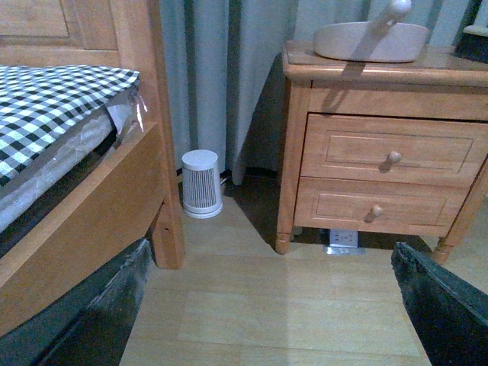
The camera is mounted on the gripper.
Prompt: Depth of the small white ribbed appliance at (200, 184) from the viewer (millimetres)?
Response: 914 millimetres.

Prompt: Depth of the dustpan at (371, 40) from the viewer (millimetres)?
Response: 562 millimetres.

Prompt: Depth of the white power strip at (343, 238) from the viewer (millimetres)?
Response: 880 millimetres.

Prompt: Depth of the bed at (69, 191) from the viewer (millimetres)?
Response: 347 millimetres.

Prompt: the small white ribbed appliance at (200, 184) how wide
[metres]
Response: 0.118 metres.

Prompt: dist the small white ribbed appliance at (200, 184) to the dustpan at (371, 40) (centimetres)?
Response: 57.3 centimetres.

